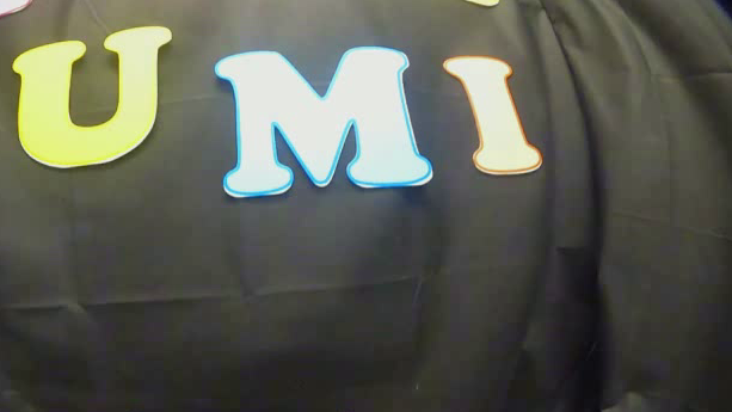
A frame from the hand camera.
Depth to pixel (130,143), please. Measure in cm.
approx. 56.7 centimeters

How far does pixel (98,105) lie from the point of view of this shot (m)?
approx. 0.556 meters

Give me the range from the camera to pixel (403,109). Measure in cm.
approx. 70.9 centimeters

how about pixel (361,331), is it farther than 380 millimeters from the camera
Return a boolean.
true

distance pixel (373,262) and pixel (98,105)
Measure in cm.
approx. 58.0 centimeters

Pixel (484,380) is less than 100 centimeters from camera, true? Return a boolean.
true

